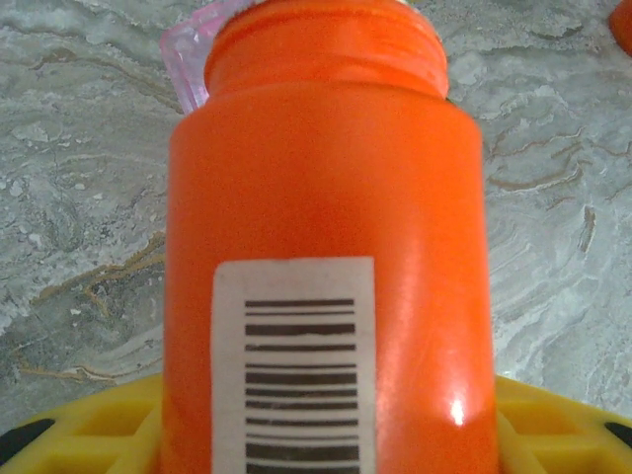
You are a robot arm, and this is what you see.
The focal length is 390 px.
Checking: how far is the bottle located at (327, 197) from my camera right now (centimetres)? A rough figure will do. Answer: 5 centimetres or so.
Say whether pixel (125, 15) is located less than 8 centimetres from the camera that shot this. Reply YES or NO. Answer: NO.
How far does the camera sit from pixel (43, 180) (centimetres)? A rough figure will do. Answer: I'd say 13 centimetres.
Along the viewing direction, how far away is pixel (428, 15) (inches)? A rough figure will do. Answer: Roughly 8 inches.
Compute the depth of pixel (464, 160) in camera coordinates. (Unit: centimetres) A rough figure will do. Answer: Roughly 6 centimetres from the viewpoint.
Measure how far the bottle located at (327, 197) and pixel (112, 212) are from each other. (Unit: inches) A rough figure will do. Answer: 4 inches or so.
